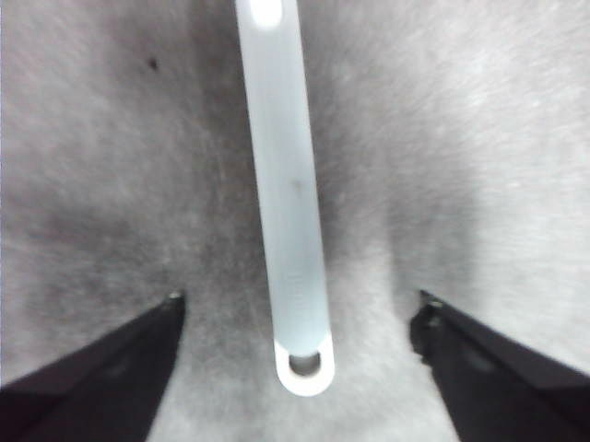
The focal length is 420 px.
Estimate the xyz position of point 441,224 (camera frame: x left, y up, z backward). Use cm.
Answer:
(-5.1, -0.1, -15.5)

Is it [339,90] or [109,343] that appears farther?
[339,90]

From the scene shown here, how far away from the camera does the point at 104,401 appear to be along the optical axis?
8.6cm

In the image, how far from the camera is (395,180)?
15.3 cm

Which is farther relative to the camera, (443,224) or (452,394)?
(443,224)

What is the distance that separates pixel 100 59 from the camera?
0.459 feet

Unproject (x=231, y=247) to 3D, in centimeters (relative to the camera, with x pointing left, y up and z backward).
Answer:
(2.4, -0.9, -14.4)

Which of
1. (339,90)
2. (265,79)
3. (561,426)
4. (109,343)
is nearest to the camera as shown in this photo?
(561,426)

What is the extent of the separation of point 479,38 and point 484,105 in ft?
0.085

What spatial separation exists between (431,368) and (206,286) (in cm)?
7.5

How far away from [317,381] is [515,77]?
0.446 feet

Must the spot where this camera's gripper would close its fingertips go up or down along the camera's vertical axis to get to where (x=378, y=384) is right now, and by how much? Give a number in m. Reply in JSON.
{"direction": "down", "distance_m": 0.028}

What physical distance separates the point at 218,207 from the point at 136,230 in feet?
0.091

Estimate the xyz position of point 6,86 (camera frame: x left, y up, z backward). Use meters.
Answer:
(0.095, 0.044, -0.135)

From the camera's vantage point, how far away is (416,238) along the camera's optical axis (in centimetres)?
15.4

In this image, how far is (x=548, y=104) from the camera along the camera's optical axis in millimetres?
164

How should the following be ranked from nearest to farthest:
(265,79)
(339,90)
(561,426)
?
(561,426), (265,79), (339,90)

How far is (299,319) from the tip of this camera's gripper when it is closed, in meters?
0.018

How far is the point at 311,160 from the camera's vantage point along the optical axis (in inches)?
5.41

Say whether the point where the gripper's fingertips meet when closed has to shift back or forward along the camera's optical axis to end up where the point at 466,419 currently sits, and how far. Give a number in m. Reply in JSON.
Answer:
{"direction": "back", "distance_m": 0.021}

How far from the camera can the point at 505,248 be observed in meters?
0.159

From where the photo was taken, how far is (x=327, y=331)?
0.459 ft

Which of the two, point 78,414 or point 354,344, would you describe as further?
point 354,344

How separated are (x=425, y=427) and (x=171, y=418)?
8.9 centimetres

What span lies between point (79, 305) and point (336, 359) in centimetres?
8.7

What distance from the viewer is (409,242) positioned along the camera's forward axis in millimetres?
153

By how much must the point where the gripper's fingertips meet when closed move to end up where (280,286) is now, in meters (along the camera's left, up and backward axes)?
(0.008, 0.008, -0.017)
